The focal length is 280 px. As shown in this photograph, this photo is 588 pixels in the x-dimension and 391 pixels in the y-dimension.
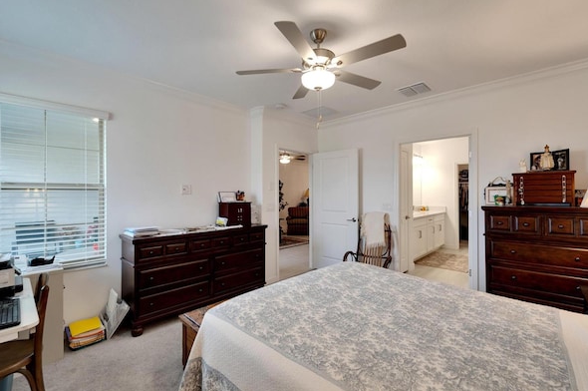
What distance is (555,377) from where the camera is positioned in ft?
3.26

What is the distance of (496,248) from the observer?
279 cm

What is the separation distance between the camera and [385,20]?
6.59 ft

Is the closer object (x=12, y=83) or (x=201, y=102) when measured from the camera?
(x=12, y=83)

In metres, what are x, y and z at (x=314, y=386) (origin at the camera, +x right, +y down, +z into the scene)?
(0.08, 0.70, 1.02)

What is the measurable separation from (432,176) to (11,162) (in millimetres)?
7023

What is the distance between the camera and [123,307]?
2682mm

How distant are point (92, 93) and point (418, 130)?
12.8 ft

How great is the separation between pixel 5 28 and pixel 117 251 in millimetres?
2078

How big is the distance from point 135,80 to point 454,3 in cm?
305

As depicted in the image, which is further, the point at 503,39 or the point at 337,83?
the point at 337,83

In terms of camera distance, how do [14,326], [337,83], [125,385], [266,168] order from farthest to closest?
[266,168] → [337,83] → [125,385] → [14,326]

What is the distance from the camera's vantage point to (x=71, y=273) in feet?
8.72

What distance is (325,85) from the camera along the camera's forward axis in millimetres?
2047

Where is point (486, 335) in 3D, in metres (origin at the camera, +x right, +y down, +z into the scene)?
(0.91, 0.66, 1.29)

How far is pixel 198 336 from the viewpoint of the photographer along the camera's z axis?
1549 mm

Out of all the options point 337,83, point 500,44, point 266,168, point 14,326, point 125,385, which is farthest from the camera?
point 266,168

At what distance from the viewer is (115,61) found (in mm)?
2634

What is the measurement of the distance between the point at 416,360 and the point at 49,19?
10.2 feet

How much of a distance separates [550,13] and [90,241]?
171 inches

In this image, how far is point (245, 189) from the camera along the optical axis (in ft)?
13.6

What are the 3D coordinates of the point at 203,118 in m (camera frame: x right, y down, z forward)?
(-1.19, -1.02, 3.63)

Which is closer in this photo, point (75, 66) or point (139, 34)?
point (139, 34)
